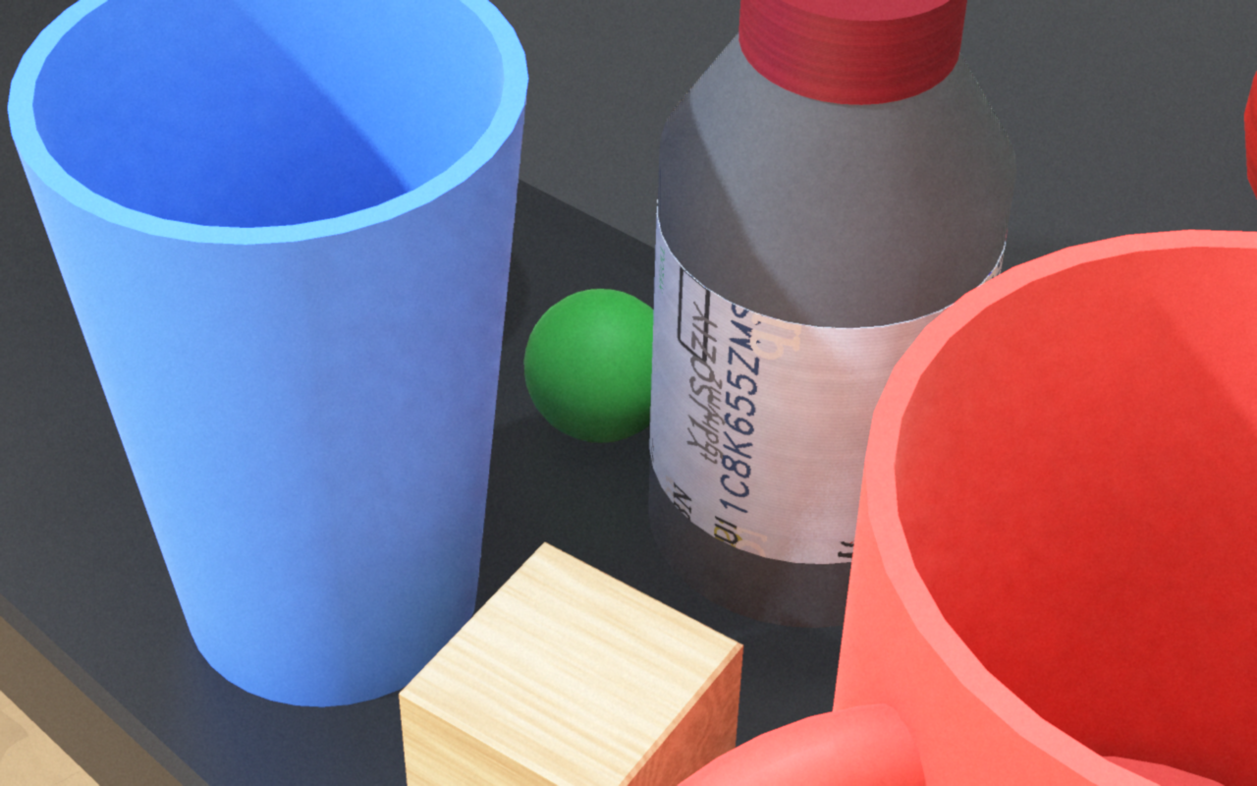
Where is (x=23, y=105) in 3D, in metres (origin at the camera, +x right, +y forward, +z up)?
(-0.076, 0.269, 0.036)

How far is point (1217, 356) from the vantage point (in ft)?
0.856

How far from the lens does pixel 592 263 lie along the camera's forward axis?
1.316 ft

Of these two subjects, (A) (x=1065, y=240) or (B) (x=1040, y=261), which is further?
(A) (x=1065, y=240)

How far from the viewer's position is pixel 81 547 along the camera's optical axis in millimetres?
348

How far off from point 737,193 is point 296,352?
0.065 metres

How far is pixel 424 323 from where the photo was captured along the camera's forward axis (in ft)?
0.891

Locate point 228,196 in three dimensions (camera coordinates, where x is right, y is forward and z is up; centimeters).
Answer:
(-5.9, 31.5, 2.9)

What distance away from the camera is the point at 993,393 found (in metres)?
0.254

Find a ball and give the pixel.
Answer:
[593, 365]

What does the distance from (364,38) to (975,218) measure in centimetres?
8.8

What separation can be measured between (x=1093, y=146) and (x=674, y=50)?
86mm

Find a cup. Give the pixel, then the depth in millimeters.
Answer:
(299, 339), 264 millimeters

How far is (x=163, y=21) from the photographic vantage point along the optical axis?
0.295 m

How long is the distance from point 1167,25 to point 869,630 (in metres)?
0.263

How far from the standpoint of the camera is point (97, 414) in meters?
0.370

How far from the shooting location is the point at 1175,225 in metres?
0.401

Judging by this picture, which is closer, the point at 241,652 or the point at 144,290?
the point at 144,290

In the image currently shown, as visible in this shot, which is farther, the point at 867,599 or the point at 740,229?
the point at 740,229
